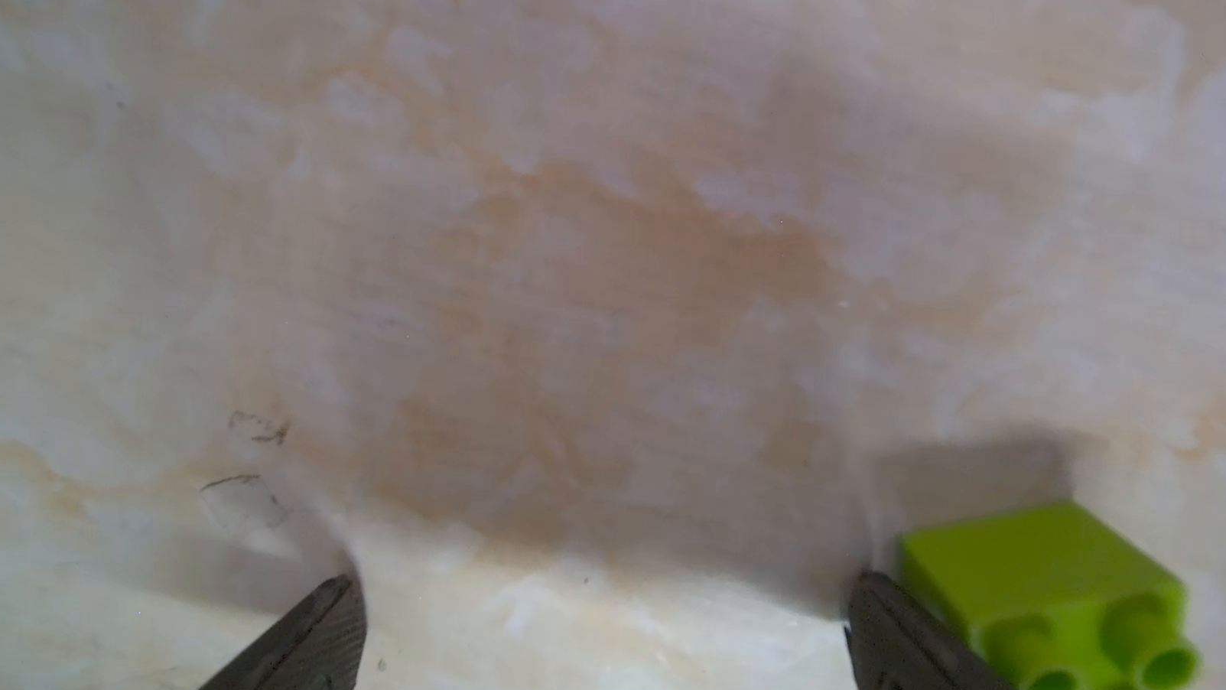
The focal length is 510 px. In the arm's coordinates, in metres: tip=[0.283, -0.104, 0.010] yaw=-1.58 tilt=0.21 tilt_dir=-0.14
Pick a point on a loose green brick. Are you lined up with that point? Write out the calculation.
Loose green brick: at (1050, 617)
Where the gripper would land: (599, 601)
Gap right in the image ≈ 0.065 m
Gap up in the image ≈ 0.015 m, ignoring height (the point only appears below the landing spot because of the viewpoint)
Image right, in the arm's axes = (cos(yaw), sin(yaw)) = (cos(-1.58), sin(-1.58)) = (-0.009, -1.000)
Image up, in the arm's axes = (-sin(yaw), cos(yaw)) = (1.000, -0.009)
Move = gap right * image right + gap up * image up = 0.065 * (-0.009, -1.000) + 0.015 * (1.000, -0.009) = (0.014, -0.065) m
Target = tip + move = (0.283, -0.104) + (0.014, -0.065) = (0.297, -0.169) m
Length of the move = sqrt(0.014^2 + (-0.065)^2) = 0.066 m
Lined up (within 0.02 m)? 0.066 >= 0.02, so no
